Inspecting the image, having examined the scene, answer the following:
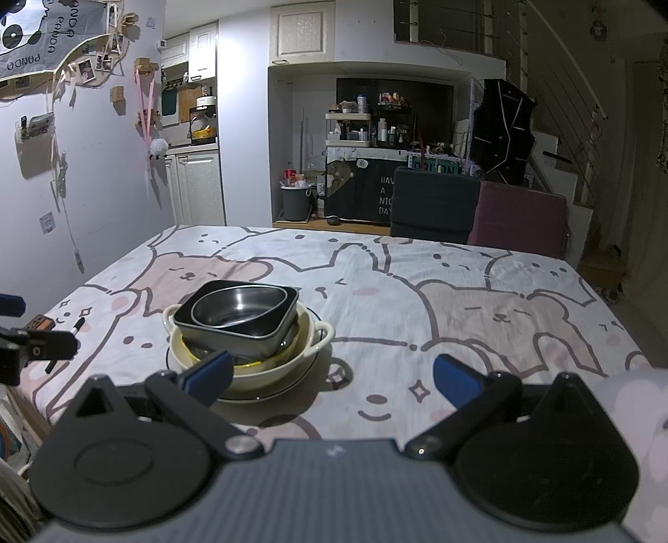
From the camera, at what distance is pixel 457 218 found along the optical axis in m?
1.282

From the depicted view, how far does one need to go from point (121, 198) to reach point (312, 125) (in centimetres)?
186.9

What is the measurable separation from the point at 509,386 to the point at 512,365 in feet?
1.218

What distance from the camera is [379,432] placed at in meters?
0.303

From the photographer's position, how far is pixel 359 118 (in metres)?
2.007

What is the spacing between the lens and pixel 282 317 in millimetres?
334

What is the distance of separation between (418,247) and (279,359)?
52.1 cm

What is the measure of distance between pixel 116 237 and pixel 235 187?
147.6cm

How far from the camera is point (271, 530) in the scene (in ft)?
0.115

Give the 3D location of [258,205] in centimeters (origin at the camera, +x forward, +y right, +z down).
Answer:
(235.7, -60.4, -62.0)

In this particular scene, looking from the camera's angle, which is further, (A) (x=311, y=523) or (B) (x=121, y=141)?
(B) (x=121, y=141)

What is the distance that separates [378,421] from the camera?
1.035 feet

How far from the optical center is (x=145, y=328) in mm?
442

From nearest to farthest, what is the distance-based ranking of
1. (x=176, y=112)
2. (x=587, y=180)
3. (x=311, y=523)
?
(x=311, y=523) → (x=587, y=180) → (x=176, y=112)

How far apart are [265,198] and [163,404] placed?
2.400m

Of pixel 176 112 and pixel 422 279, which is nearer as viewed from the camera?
pixel 422 279

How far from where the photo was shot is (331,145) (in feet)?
7.024

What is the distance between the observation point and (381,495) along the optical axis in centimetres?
4.3

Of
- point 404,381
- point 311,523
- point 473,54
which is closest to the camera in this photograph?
point 311,523

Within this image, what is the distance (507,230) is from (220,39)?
252.4 centimetres

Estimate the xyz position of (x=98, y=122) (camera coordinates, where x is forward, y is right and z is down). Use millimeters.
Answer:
(742, -827, -565)

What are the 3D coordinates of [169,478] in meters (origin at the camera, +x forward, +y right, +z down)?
(0.042, -0.030, 0.035)
